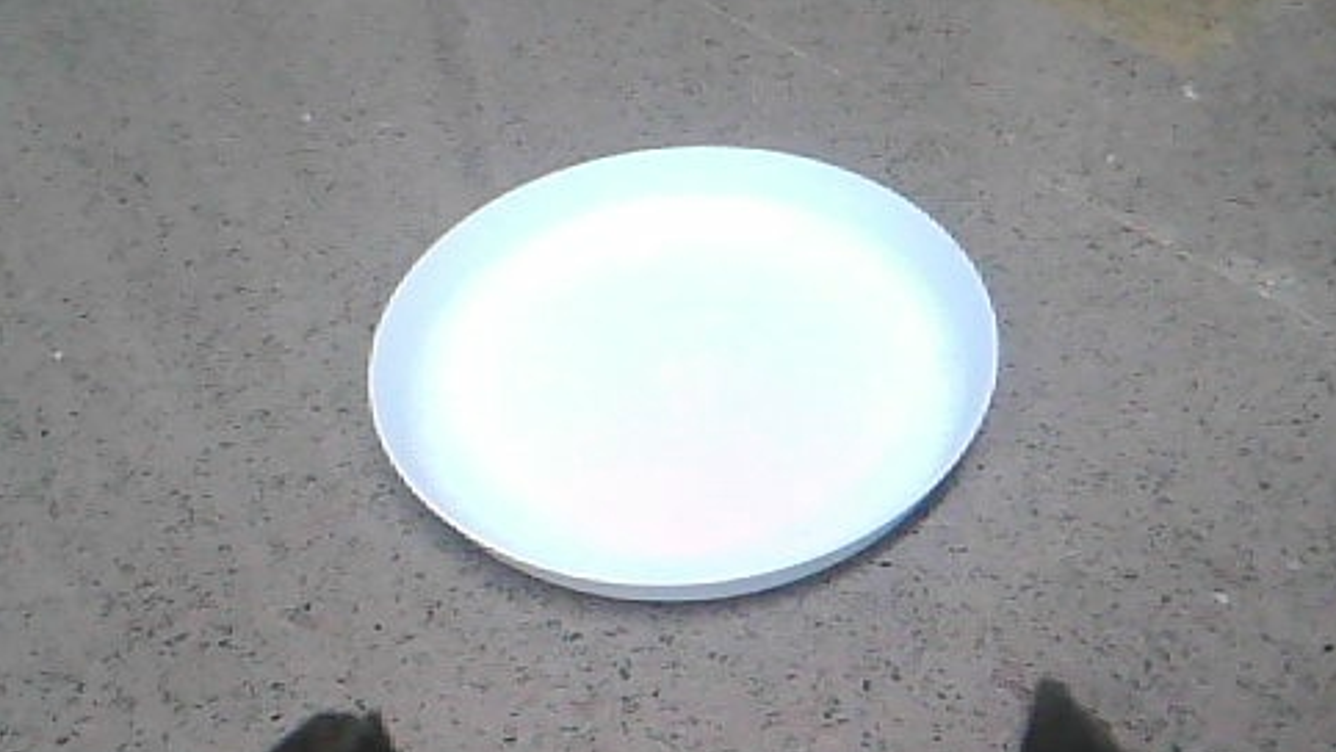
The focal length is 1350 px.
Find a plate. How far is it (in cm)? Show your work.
Pixel: (684, 371)
Endpoints: (372, 373), (994, 373)
Size in the image = 994 - 372 = 622 px
Real size ≈ 18.0 cm
Depth = focal length * real size / size in the image = 1350 * 18.0 / 622 = 39.1 cm
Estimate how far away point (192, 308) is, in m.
0.451
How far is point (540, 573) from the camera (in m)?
0.350
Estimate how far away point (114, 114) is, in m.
0.530
